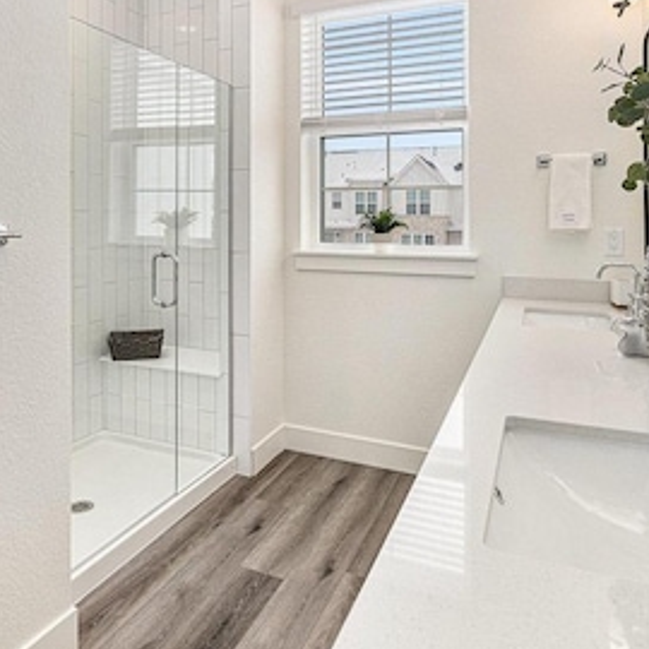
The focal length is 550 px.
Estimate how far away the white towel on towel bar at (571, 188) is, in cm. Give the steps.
Endpoints: (571, 153), (569, 232)
Actual size ≈ 33.0 cm
Size in the image = sqrt((571 - 569)^2 + (232 - 153)^2) = 79 px
Depth = focal length * actual size / size in the image = 550 * 33.0 / 79 = 229.7 cm
